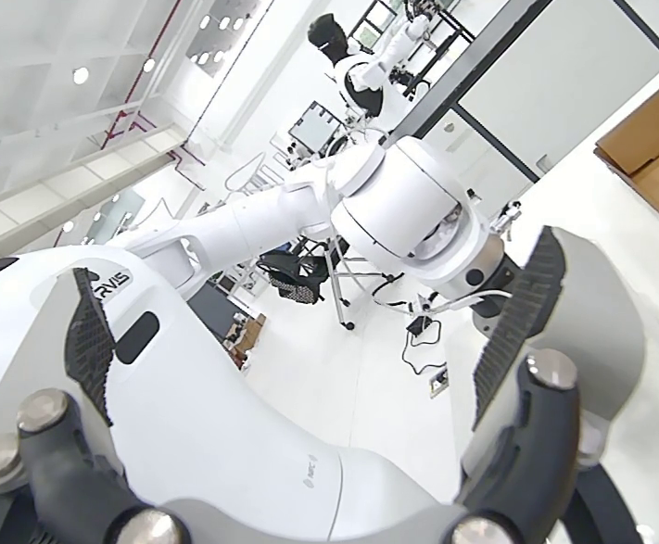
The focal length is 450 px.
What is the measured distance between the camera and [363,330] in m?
3.21

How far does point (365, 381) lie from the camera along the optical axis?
2.68m

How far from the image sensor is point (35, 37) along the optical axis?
397.3 cm

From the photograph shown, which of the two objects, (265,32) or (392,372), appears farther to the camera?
(265,32)

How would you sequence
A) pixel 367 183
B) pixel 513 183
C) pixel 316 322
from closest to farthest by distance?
pixel 367 183, pixel 513 183, pixel 316 322

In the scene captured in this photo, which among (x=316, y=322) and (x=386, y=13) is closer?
(x=316, y=322)

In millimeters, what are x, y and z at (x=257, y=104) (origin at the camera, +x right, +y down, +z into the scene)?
(-1005, -2185, 5682)

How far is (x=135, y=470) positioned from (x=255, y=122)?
5.85 metres

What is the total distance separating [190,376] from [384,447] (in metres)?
1.83

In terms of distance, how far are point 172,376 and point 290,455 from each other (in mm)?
147

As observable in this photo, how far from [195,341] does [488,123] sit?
82.5 cm

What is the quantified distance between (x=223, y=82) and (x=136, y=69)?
44.34 inches

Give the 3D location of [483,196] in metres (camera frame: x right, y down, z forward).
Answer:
(0.358, -0.182, 1.061)

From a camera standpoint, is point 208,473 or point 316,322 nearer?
point 208,473

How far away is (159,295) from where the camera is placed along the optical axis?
46.3cm

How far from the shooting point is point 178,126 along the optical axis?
5.99 meters

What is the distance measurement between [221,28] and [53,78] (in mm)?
2140

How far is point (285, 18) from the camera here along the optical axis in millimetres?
5380

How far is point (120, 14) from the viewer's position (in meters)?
4.69

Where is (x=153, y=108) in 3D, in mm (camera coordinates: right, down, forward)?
(-2476, -2235, 5944)

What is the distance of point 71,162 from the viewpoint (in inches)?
220.29

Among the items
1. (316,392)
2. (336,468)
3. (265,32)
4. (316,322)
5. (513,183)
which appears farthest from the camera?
(265,32)

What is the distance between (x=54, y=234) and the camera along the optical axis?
547.7 centimetres
